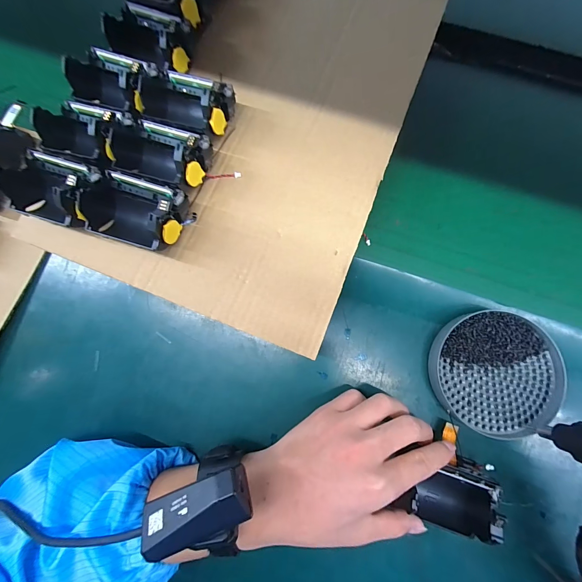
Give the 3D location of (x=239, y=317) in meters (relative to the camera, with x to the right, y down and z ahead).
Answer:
(-0.042, 0.022, 0.239)

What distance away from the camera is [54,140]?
0.254 meters

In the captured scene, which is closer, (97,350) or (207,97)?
(207,97)

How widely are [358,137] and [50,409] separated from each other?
0.409 m

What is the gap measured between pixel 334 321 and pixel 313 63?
26.4 cm

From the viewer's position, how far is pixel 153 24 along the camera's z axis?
0.895ft

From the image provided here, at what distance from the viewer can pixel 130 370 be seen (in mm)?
288

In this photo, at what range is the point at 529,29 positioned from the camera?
1.547 feet

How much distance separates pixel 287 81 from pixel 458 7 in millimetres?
422

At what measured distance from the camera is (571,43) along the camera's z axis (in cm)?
46.3

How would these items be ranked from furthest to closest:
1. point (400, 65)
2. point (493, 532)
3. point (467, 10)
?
point (467, 10) → point (400, 65) → point (493, 532)

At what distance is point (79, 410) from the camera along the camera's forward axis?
285mm

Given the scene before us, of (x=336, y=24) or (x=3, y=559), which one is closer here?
(x=3, y=559)

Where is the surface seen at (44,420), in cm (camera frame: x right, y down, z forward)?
(-25.2, 13.2, 29.3)

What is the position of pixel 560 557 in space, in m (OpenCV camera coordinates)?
(0.241, 0.238, 0.257)

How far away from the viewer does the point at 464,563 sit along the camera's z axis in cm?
26.0

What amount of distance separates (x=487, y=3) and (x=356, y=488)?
2.335 ft

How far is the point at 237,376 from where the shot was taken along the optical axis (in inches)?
11.31

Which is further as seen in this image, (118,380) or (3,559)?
(118,380)

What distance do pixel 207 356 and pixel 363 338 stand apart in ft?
0.521

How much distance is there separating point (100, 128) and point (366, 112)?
237 mm

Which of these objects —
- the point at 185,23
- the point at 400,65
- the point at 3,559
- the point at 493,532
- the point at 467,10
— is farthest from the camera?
the point at 467,10

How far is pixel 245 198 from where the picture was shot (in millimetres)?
263
